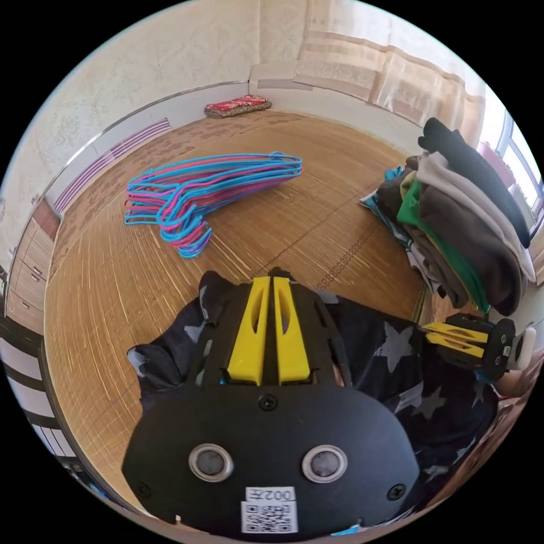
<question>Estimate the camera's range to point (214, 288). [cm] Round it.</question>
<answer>Around 23 cm.</answer>
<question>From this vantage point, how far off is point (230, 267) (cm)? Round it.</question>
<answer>Around 30 cm.</answer>
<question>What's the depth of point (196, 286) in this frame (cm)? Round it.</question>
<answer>Around 28 cm.</answer>
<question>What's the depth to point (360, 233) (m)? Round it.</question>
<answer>Around 0.35 m.</answer>
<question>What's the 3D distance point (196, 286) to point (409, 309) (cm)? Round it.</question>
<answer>Around 44 cm.</answer>
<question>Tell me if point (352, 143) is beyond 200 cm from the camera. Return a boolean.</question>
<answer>False</answer>
